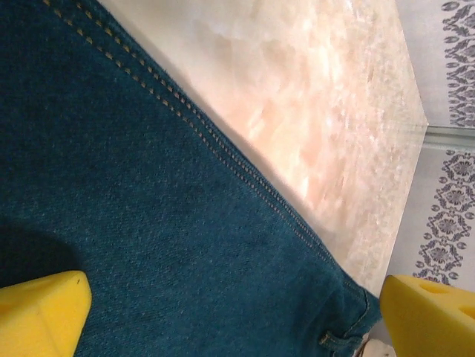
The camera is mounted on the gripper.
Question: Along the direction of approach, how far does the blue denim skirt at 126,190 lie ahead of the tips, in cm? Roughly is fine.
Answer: 3 centimetres along the approach axis.

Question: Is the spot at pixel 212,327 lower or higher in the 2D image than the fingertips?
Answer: In the 2D image, the spot at pixel 212,327 appears lower than the fingertips.

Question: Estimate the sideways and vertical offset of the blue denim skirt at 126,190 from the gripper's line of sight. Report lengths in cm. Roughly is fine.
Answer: Approximately 4 centimetres to the left and 2 centimetres up.

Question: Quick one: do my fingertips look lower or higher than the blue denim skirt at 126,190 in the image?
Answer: In the image, the fingertips appear lower than the blue denim skirt at 126,190.

